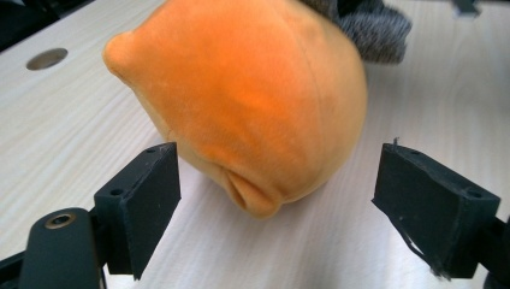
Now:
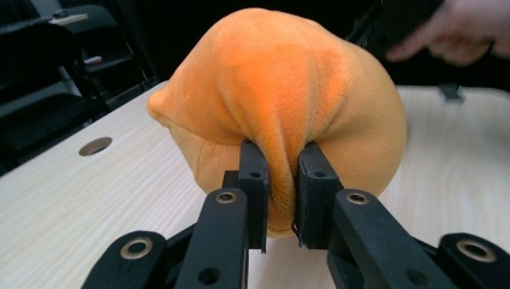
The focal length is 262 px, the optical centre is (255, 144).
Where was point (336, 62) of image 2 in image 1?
moved
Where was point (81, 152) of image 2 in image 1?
[30, 65]
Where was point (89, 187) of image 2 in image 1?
[46, 105]
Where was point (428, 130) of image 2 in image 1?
[438, 46]
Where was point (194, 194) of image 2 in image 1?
hidden
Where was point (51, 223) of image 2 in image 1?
[2, 146]
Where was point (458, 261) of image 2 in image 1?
on the gripper
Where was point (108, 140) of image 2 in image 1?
[63, 52]
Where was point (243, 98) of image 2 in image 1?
moved
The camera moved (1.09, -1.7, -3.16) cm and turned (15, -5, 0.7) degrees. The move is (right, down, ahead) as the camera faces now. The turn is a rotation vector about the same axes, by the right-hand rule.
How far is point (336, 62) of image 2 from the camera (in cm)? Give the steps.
In image 1: it moved, so can't triangulate
Estimated depth ≈ 9.1 cm
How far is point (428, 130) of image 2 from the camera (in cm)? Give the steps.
In image 1: (438, 46)
Lens distortion: small
Corrected for the turn = (438, 46) rotated by (-15, 5, -0.7) degrees = (460, 113)
Shift in x = 460 - 428 = 32 px
Pixels from centre = 460 - 255 = 205 px
Depth = (focal length × move right - pixels from centre × move ahead) / shift = (262 × 1.09 - 205 × (-3.16)) / 32 = (285.58 - (-647.8)) / 32 = 933.38 / 32 = 29.2 cm
